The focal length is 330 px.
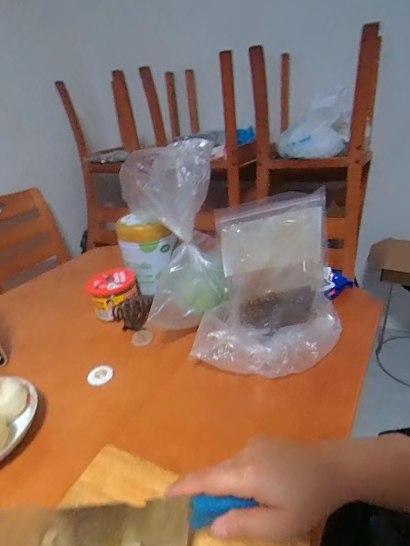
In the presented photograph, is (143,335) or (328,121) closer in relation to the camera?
(143,335)

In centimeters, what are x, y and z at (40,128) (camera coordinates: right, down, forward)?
(-74.0, -64.9, 149.2)

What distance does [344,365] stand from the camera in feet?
1.864

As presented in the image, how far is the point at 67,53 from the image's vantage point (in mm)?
1575

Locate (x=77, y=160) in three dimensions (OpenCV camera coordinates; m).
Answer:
(-0.614, -0.538, 1.595)

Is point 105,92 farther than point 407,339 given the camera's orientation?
Yes

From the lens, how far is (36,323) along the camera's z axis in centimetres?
74.5

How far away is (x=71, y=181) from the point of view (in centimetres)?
165.0

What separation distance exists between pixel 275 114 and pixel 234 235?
92.6 cm

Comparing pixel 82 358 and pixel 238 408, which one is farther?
pixel 82 358

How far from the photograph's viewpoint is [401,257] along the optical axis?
1364 mm

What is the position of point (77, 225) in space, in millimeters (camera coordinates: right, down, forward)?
(-671, -251, 1745)

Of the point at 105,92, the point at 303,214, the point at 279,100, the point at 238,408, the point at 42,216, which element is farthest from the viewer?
the point at 105,92

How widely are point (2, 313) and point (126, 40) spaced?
4.021 feet

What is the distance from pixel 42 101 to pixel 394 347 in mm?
1882

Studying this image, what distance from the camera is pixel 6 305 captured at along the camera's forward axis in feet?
2.605

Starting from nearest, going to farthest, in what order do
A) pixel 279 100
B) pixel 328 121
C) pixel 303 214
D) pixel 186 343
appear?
pixel 303 214, pixel 186 343, pixel 328 121, pixel 279 100

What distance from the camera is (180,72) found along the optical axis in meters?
1.467

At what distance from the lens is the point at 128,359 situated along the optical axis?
589 mm

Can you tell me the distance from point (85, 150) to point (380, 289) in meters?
1.489

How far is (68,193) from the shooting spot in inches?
65.67

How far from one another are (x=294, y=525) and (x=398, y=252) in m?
1.348

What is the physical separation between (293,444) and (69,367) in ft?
1.427
